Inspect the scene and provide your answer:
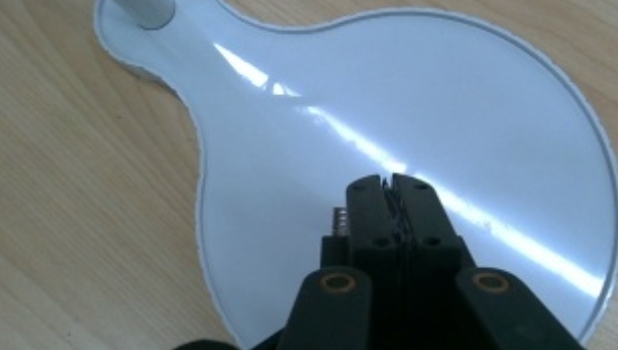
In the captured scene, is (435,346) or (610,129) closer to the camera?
(435,346)

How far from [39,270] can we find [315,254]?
134mm

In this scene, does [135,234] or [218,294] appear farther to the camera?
[135,234]

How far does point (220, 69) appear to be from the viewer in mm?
200

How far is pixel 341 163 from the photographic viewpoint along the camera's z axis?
0.182 metres

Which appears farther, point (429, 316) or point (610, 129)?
point (610, 129)

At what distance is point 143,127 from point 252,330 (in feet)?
0.357

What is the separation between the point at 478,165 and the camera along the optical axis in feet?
0.561

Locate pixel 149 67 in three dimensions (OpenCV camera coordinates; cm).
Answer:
(-7.1, -4.8, 20.5)

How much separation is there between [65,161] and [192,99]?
74 mm

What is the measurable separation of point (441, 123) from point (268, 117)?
2.88 inches

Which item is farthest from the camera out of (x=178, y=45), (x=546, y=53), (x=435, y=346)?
(x=178, y=45)

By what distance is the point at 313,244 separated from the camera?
0.177 m

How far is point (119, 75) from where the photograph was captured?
0.734ft

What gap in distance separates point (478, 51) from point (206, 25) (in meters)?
0.121

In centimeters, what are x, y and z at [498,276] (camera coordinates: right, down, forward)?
(3.2, 1.7, 7.2)

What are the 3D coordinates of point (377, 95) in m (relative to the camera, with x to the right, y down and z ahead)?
(0.029, -0.034, 0.184)

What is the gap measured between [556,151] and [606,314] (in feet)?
0.221

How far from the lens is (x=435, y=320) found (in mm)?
79

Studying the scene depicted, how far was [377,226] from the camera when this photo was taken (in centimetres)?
8.8

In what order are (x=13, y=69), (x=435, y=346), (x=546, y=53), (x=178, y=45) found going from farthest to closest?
(x=13, y=69), (x=178, y=45), (x=546, y=53), (x=435, y=346)

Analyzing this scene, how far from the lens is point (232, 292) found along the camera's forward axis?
7.08 inches

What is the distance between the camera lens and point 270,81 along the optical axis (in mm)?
194
